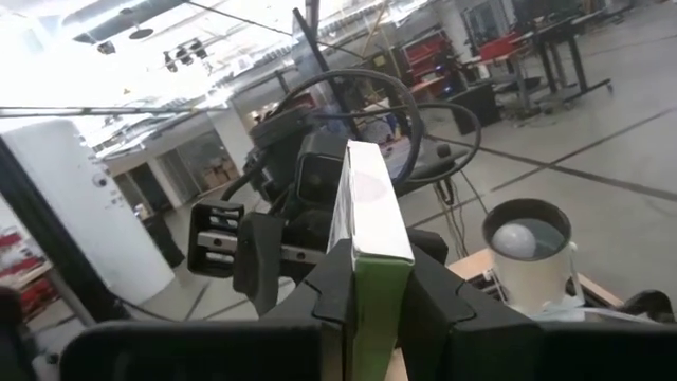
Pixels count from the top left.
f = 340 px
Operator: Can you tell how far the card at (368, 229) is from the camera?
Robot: Approx. 9.1 cm
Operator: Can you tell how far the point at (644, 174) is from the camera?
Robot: Approx. 231.6 cm
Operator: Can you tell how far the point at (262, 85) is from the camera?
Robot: Approx. 441.9 cm
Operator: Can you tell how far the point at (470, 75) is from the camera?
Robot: Approx. 383.2 cm
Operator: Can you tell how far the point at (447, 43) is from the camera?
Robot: Approx. 381.8 cm
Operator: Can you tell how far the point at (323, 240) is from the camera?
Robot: Approx. 26.4 cm
